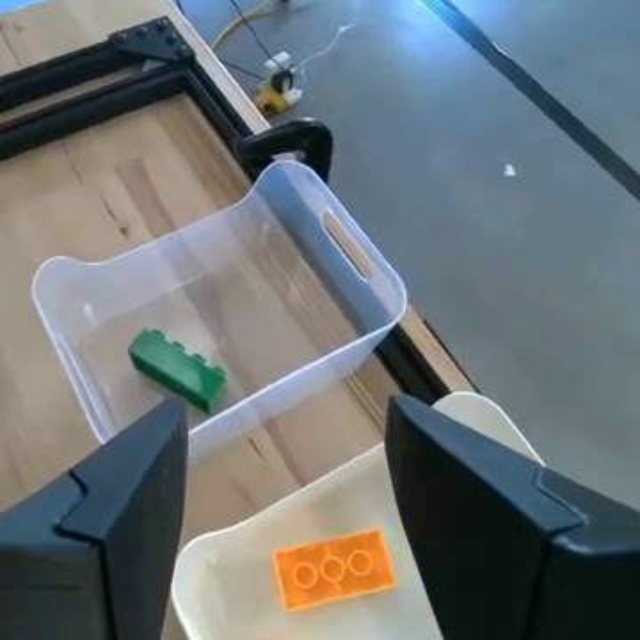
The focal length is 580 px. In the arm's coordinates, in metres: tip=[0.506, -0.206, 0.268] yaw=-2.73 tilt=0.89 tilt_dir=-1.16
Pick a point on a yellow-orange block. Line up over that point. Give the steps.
Yellow-orange block: pixel (333, 569)
Going straight down, the gripper lands at: (256, 580)
Gap right in the picture ~ 0.042 m
Gap up in the picture ~ 0.004 m
Picture right, in the arm's axes = (cos(yaw), sin(yaw)) = (cos(-2.73), sin(-2.73)) = (-0.916, -0.400)
Picture up, in the arm's axes = (-sin(yaw), cos(yaw)) = (0.400, -0.916)
Move = gap right * picture right + gap up * picture up = 0.042 * (-0.916, -0.400) + 0.004 * (0.400, -0.916) = (-0.037, -0.020) m
New position = tip + move = (0.506, -0.206) + (-0.037, -0.020) = (0.469, -0.226) m
Distance to move = sqrt((-0.037)**2 + (-0.020)**2) = 0.042 m
Lined up before the move (within 0.02 m)? 0.042 >= 0.02, so no
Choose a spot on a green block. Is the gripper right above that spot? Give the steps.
Green block: pixel (178, 367)
Going straight down, the gripper lands at: (256, 580)
Gap right in the picture ~ -0.049 m
Gap up in the picture ~ 0.121 m
Picture right, in the arm's axes = (cos(yaw), sin(yaw)) = (cos(-2.73), sin(-2.73)) = (-0.916, -0.400)
Picture up, in the arm's axes = (-sin(yaw), cos(yaw)) = (0.400, -0.916)
Move = gap right * picture right + gap up * picture up = -0.049 * (-0.916, -0.400) + 0.121 * (0.400, -0.916) = (0.093, -0.091) m
New position = tip + move = (0.506, -0.206) + (0.093, -0.091) = (0.599, -0.297) m
Distance to move = sqrt(0.093**2 + (-0.091)**2) = 0.130 m
Lined up (within 0.02 m)? 0.130 >= 0.02, so no
